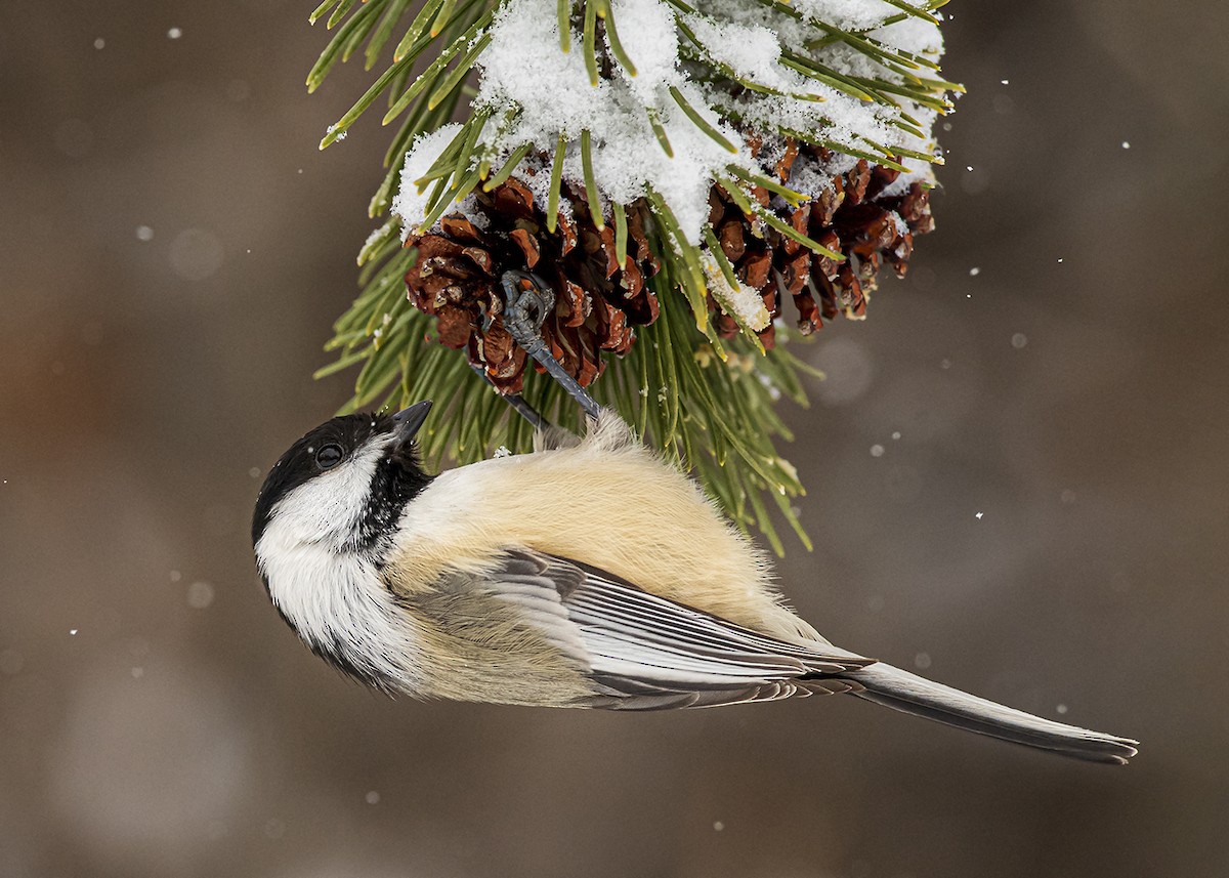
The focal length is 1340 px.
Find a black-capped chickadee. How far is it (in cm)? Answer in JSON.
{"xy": [559, 587], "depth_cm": 19.1}
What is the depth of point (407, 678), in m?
0.20
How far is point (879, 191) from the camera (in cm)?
16.5
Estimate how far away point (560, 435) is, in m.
0.19
